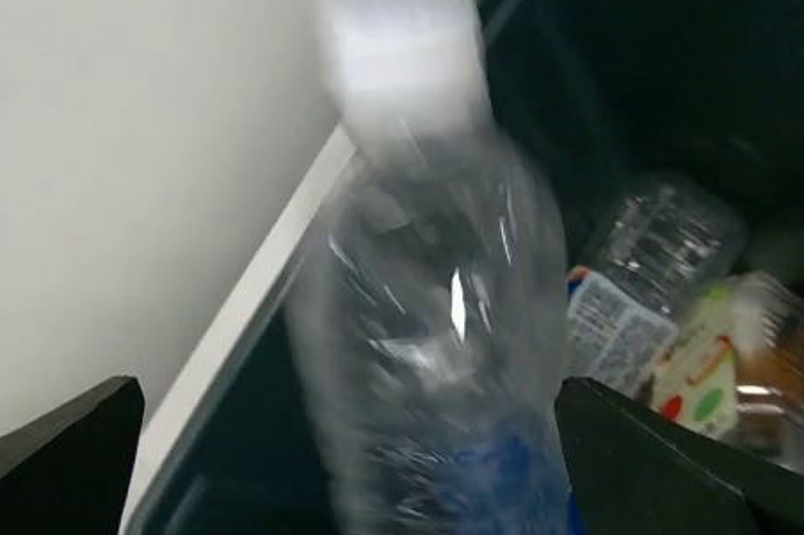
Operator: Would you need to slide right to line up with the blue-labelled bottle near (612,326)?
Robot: Yes
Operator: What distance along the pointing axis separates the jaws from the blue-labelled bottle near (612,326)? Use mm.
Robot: Around 124 mm
